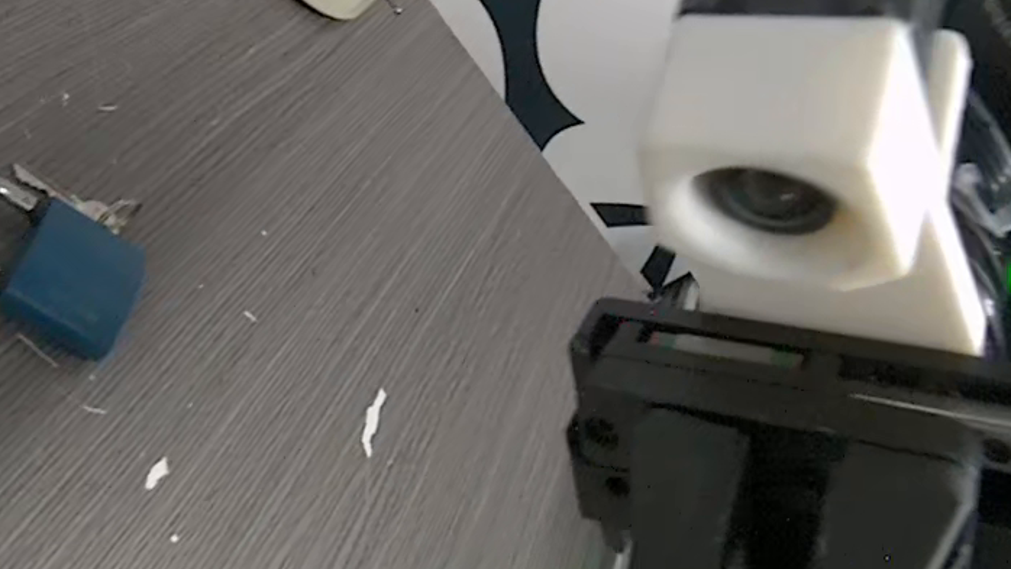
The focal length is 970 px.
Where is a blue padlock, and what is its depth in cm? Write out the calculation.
Position in the image: (68, 283)
Endpoints: (12, 321), (53, 188)
Size in the image = sqrt((53 - 12)^2 + (321 - 188)^2) = 139 px
True size: about 4.7 cm
Depth = focal length * true size / size in the image = 970 * 4.7 / 139 = 32.8 cm
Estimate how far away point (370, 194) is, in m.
0.508
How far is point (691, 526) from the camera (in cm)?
16.4
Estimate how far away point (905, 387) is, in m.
0.175
